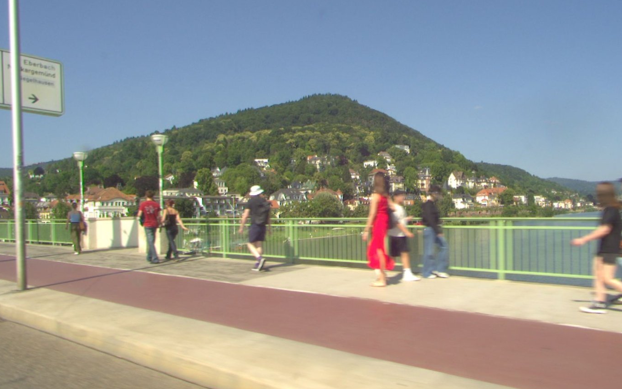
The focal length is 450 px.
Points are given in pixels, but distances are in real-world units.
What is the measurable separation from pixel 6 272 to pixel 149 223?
324 centimetres

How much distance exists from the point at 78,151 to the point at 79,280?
32.2 feet

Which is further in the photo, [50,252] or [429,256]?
[50,252]

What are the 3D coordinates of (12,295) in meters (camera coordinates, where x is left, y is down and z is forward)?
(4.98, 1.65, 8.10)

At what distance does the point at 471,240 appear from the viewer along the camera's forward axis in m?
7.77

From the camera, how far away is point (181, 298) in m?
7.09

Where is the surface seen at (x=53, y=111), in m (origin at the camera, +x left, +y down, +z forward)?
(7.60, -2.35, 14.43)

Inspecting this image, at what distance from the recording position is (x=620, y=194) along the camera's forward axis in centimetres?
486

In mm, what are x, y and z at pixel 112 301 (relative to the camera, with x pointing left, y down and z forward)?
(3024, 1588, 7209)

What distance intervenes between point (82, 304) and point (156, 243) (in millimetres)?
5297

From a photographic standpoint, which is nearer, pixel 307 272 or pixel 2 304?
pixel 2 304

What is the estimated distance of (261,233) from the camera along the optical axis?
9.72m

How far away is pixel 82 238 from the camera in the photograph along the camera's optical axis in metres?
15.7

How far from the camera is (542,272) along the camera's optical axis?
22.6 ft

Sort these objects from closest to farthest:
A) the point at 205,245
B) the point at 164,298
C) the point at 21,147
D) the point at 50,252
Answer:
the point at 164,298 < the point at 21,147 < the point at 205,245 < the point at 50,252

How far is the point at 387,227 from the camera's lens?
728 cm

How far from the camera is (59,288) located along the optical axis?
8645 mm

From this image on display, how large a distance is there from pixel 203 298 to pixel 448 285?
3942mm

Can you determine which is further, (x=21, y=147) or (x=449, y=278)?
(x=21, y=147)

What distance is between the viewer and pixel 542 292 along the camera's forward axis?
21.0ft

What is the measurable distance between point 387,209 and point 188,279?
13.8 feet

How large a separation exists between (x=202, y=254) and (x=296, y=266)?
4.14 m

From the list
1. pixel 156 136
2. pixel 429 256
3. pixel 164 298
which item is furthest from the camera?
pixel 156 136
